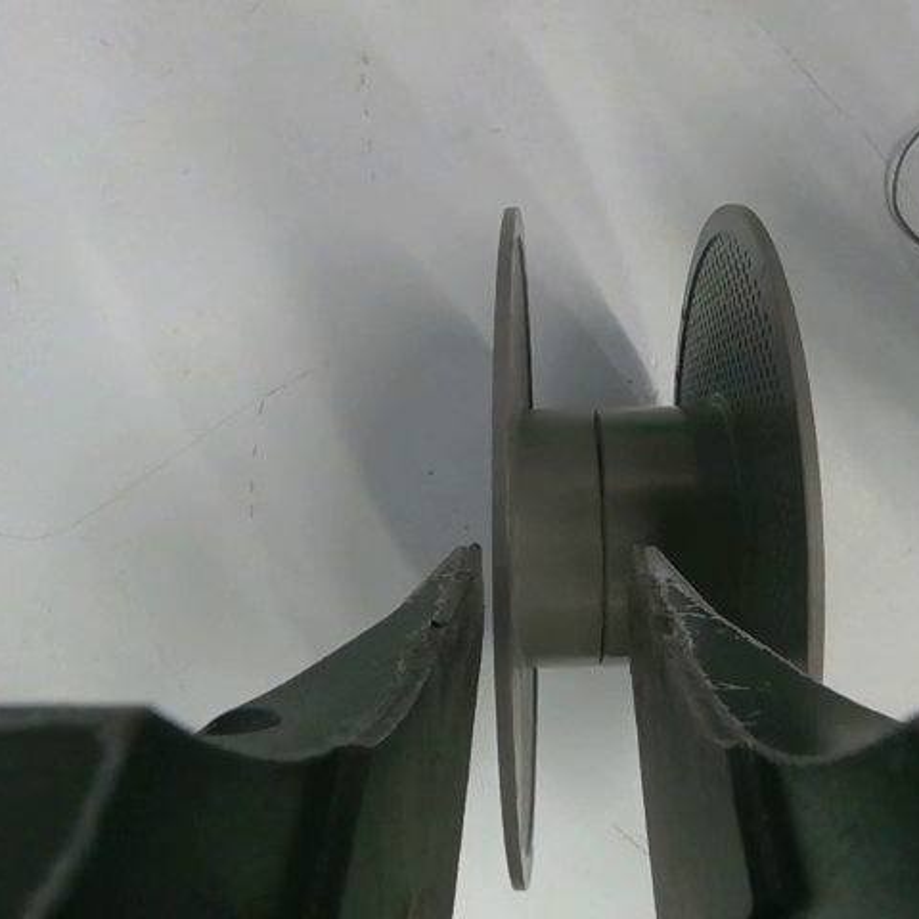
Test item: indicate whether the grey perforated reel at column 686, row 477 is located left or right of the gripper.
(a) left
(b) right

(b)

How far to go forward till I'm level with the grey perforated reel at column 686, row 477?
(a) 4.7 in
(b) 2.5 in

(b)

